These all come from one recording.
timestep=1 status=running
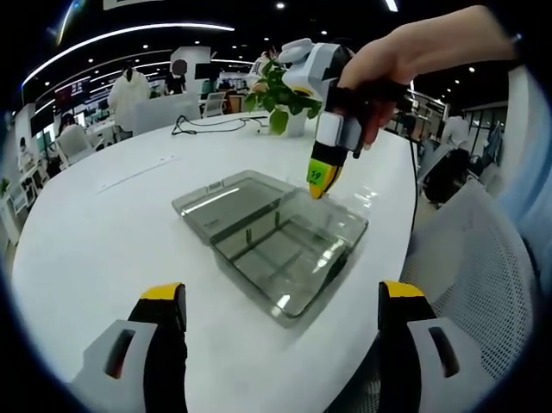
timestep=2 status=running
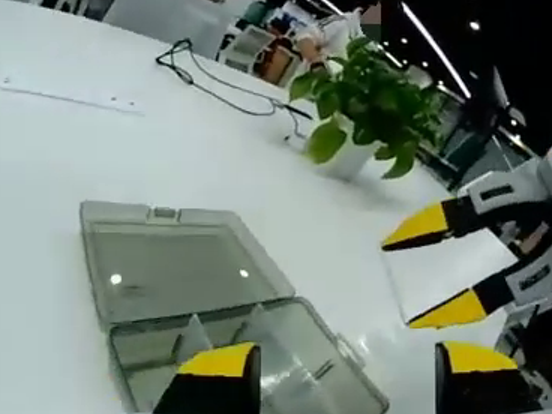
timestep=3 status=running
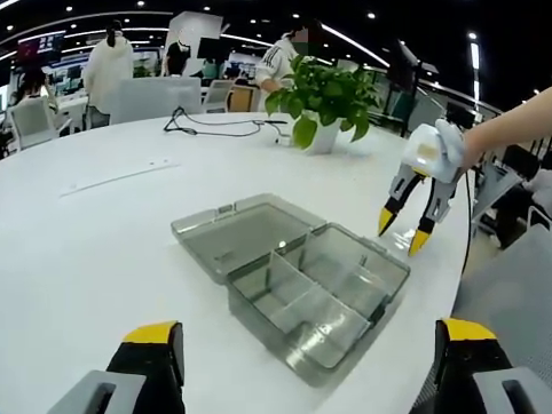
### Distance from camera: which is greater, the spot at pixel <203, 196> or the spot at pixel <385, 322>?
the spot at pixel <203, 196>

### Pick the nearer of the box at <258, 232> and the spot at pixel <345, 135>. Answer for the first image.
the spot at pixel <345, 135>

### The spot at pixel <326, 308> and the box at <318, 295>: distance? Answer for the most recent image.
0.018 m

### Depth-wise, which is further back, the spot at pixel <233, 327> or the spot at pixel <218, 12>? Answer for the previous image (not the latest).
the spot at pixel <218, 12>

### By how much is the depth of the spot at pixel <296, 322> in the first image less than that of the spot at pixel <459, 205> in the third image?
0.424 m

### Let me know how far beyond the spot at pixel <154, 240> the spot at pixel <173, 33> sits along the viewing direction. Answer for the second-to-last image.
0.711 m

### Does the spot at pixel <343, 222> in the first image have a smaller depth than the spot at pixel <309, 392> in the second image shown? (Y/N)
N

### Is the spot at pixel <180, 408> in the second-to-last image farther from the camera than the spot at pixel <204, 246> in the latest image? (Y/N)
N

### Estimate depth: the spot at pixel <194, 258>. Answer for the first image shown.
0.201 m

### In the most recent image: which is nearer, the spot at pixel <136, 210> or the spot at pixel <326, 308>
the spot at pixel <326, 308>

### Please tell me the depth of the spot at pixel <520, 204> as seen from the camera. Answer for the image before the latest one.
0.164 m

